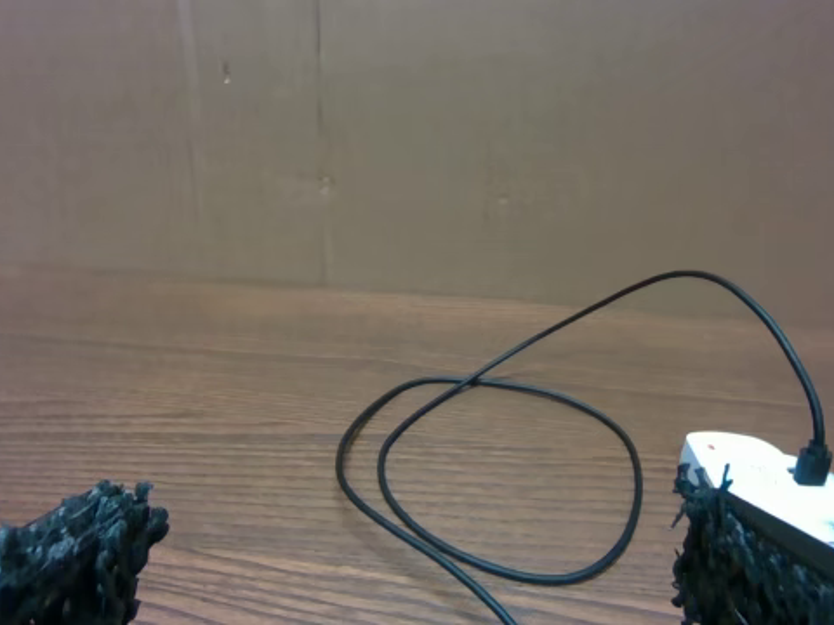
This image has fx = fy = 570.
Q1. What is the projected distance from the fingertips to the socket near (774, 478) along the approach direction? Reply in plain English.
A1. Depth-wise, along the approach, the socket near (774, 478) lies in front of the fingers by 158 mm.

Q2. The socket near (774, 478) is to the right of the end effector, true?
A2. Yes

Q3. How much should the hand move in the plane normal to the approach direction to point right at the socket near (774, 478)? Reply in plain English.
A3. The sideways and vertical offset from the gripper's axis to the socket near (774, 478) is 183 mm to the right and 130 mm down.

